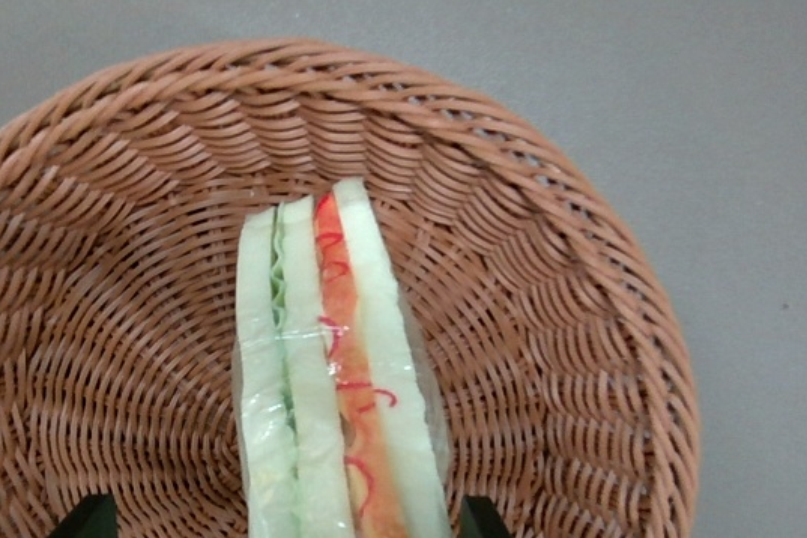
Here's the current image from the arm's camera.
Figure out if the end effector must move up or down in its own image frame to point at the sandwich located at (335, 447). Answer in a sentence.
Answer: The answer is up.
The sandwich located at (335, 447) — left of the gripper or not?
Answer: No
